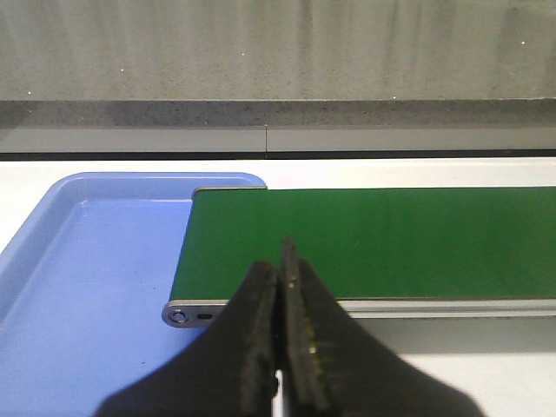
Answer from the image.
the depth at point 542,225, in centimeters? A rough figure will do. 41 cm.
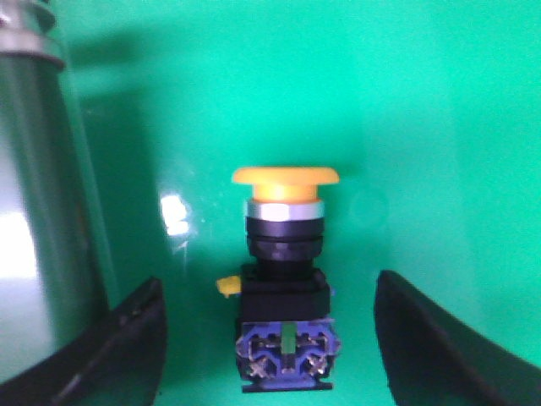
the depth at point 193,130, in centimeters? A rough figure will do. 17 cm.
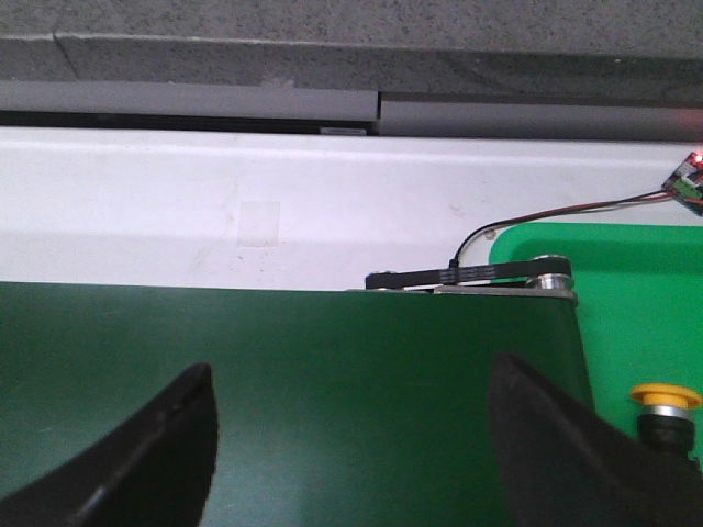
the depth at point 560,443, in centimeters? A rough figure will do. 8 cm.
